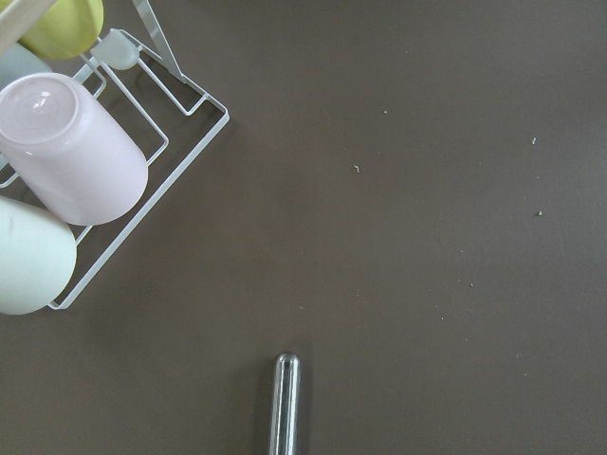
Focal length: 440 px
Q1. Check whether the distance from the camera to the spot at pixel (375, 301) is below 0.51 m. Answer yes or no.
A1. yes

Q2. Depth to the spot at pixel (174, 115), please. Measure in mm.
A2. Estimated at 415 mm.

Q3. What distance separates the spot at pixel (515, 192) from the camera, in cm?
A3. The depth is 41.9 cm.

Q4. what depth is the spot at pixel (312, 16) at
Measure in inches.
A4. Close to 17.3 in.

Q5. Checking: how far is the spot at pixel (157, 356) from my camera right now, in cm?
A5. About 38.1 cm.

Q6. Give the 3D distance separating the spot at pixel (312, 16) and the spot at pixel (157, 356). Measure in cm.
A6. approx 35.4 cm

